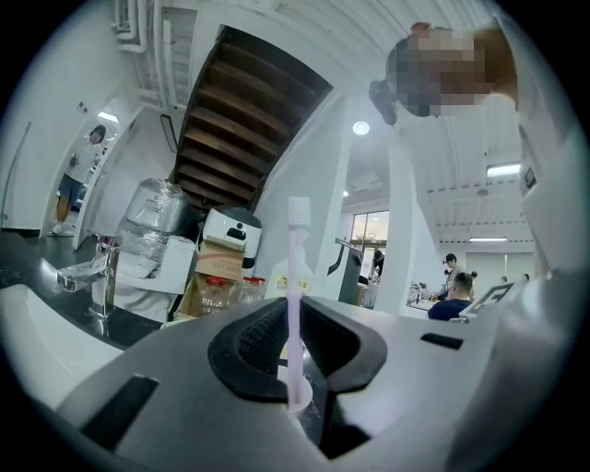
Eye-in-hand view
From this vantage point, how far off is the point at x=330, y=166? 91.0 centimetres
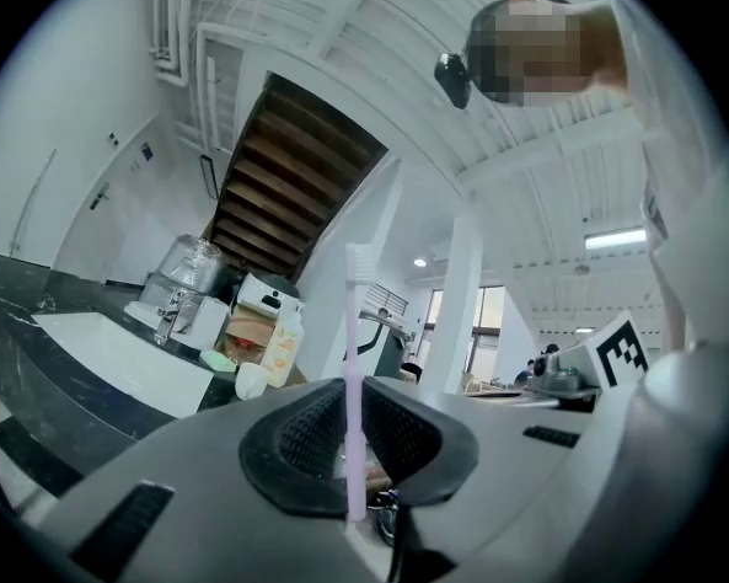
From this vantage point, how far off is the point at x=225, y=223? 197.4 centimetres
